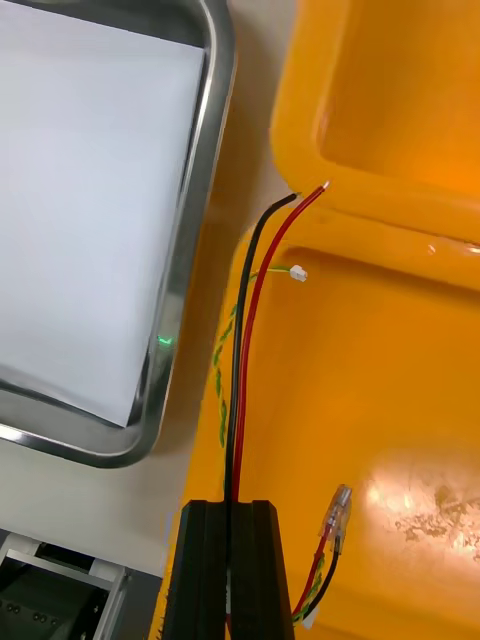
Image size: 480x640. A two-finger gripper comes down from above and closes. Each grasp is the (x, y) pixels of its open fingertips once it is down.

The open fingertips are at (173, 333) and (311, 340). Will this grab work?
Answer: Yes

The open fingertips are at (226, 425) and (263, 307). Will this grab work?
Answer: No

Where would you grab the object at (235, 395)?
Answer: [[178, 290], [309, 327]]

